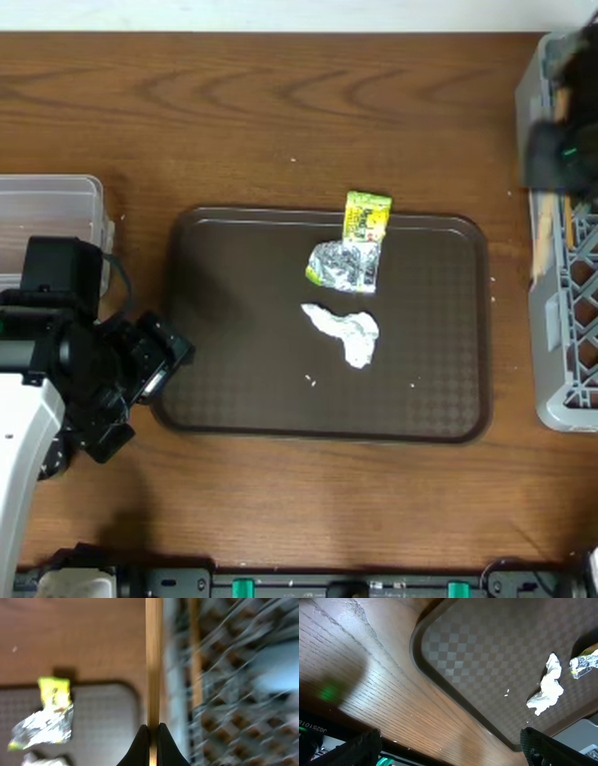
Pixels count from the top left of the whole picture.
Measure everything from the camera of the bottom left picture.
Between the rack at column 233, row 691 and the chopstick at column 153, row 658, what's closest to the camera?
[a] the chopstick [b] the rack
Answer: a
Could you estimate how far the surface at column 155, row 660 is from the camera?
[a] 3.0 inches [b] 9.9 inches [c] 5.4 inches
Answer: a
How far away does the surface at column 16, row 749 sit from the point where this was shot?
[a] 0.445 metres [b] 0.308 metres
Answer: b
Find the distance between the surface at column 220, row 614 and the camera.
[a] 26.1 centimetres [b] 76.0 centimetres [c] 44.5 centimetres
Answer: a
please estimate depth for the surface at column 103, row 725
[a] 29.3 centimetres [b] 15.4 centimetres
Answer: a
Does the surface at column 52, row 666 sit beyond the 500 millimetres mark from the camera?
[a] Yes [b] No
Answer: b
